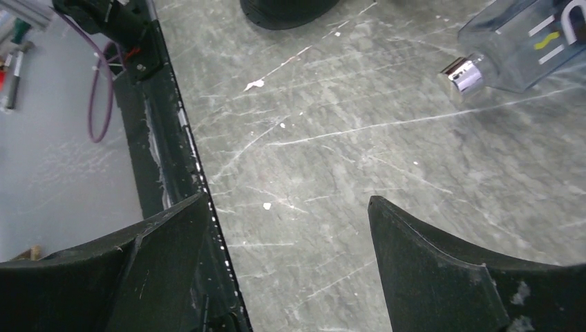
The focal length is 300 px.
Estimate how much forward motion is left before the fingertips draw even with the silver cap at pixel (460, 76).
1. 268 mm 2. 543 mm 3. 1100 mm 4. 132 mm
4.
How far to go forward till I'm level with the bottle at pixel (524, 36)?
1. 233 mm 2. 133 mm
2.
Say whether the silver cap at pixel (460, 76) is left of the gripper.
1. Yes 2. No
2.
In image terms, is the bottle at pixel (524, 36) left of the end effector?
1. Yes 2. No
2.
